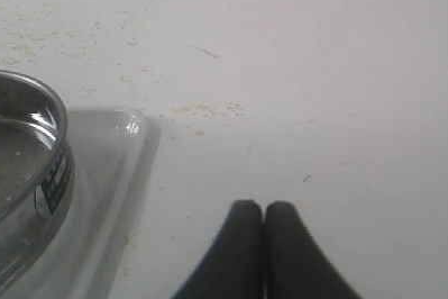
Question: Left of the end effector or right of it, where's the tray near (x=112, y=175)?
Answer: Left

Question: The sieve near (x=47, y=110) - right of the hand or not? Write 1 for yes and 0 for no.
Answer: 0

Question: Ignoring left-right and up-down, how far ahead of the fingers along the gripper's pointing direction is the sieve near (x=47, y=110)? Round it.
Answer: 24 centimetres

